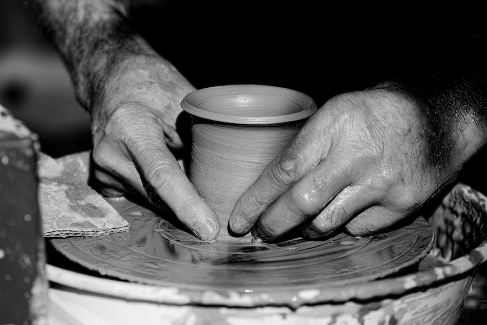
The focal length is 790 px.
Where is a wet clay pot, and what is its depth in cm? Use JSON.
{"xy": [239, 137], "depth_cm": 56.4}
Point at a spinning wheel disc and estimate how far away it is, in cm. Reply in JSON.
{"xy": [243, 258], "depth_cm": 54.6}
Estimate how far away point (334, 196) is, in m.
0.541
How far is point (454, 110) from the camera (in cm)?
58.6
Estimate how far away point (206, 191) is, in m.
0.587
